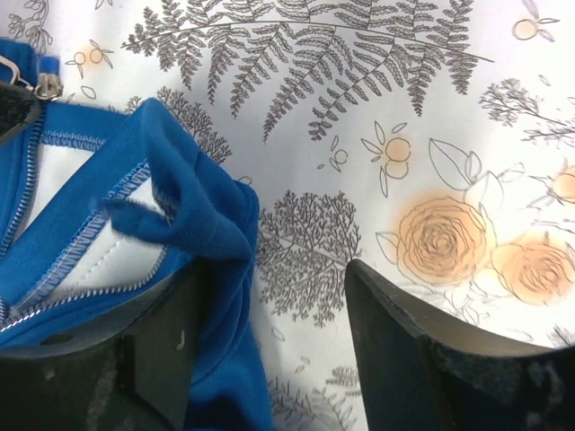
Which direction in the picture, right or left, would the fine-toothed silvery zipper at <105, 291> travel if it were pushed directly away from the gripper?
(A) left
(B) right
A

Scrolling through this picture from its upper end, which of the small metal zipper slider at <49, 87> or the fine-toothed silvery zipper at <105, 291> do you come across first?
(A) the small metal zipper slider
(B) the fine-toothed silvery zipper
A

